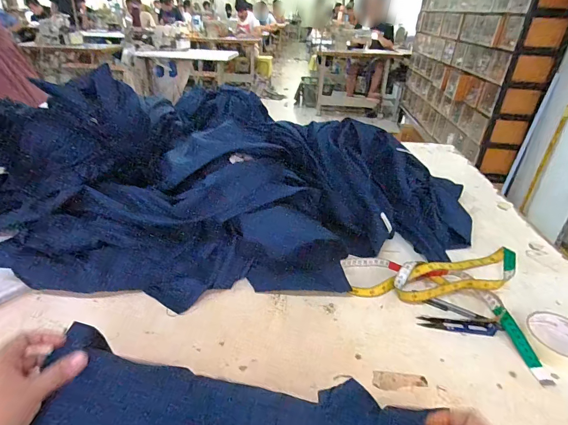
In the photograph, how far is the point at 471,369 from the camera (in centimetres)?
45.2

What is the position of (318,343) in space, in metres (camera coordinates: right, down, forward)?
(0.047, 0.181, 0.480)

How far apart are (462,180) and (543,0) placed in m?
1.439

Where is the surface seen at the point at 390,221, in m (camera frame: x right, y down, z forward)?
(0.211, 0.018, 0.688)

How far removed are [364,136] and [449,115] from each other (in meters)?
2.128

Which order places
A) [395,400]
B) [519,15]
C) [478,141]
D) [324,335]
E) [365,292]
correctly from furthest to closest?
[478,141], [519,15], [365,292], [324,335], [395,400]

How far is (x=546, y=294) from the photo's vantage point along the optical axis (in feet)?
1.924

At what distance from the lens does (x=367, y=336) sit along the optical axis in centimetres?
49.1

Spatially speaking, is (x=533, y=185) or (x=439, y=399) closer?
(x=439, y=399)

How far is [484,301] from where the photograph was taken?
552 millimetres

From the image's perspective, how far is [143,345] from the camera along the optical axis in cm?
46.6

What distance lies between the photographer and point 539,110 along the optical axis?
1887 millimetres

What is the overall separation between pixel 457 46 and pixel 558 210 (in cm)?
135.3

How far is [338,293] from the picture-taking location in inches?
21.99

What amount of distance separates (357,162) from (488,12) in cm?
197.8

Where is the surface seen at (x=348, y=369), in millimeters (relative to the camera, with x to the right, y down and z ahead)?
(83, 201, 446)

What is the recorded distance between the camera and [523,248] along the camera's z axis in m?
0.684

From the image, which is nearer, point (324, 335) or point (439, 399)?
point (439, 399)

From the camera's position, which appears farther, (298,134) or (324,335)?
(298,134)

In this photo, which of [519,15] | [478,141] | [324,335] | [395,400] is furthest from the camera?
[478,141]

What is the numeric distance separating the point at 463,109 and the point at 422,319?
2.176 meters

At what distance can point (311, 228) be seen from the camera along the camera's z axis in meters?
0.586

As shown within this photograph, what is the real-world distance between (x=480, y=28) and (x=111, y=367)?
2.533 meters
